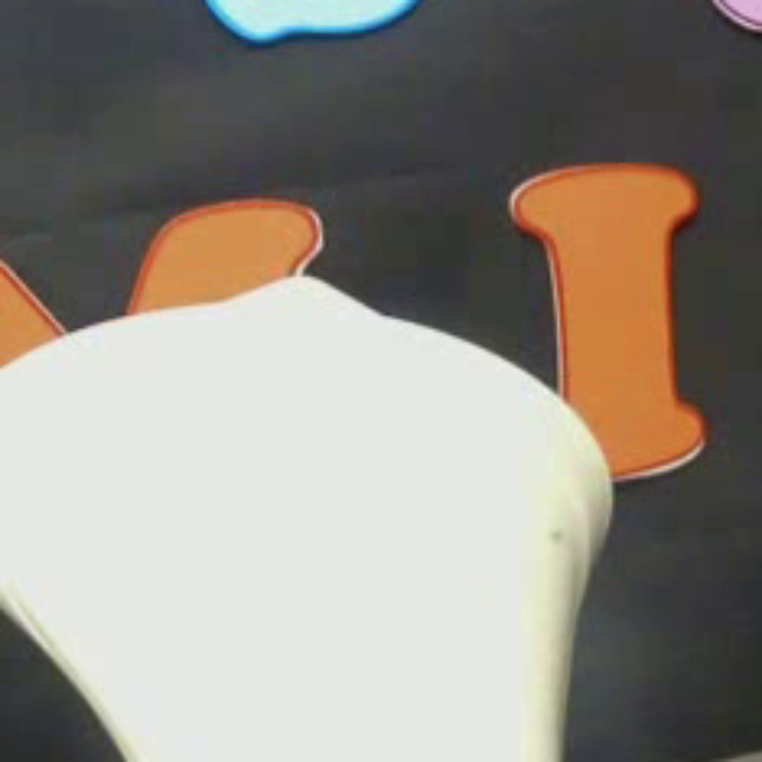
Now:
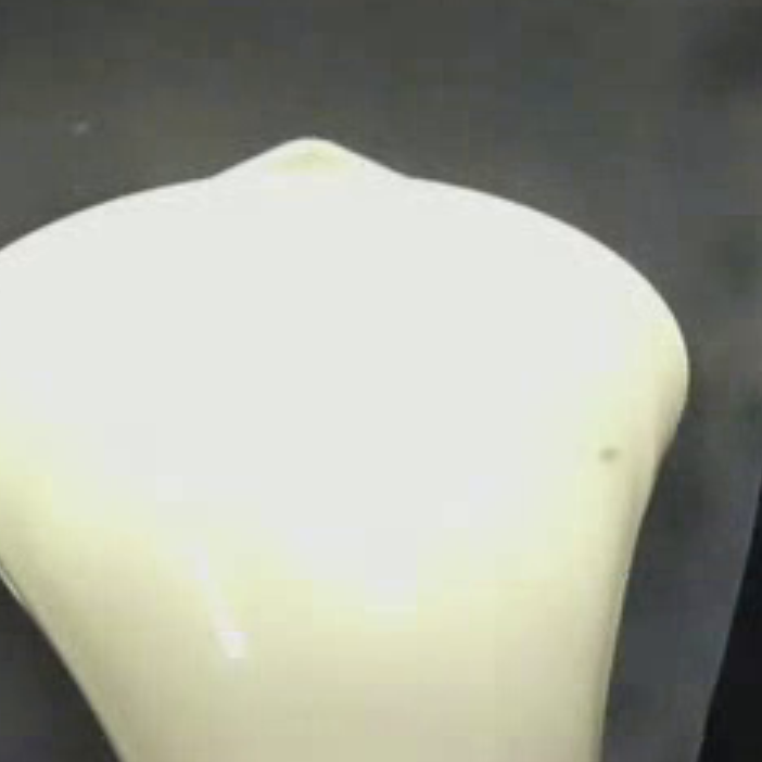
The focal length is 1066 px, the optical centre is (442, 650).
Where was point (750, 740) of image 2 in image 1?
out of view
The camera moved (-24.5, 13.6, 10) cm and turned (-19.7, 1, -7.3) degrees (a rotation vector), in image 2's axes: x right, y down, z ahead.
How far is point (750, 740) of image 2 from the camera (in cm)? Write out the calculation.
Match in image 1: out of view, so can't triangulate
Depth by eye: about 24.0 cm
